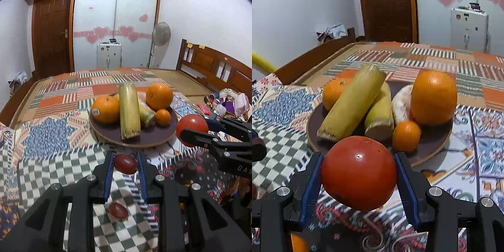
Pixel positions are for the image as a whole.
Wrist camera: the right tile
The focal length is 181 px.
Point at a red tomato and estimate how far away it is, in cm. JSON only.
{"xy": [359, 172], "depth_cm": 9.1}
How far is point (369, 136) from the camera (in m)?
0.205
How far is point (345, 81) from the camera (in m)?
0.259
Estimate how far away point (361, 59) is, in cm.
103.5
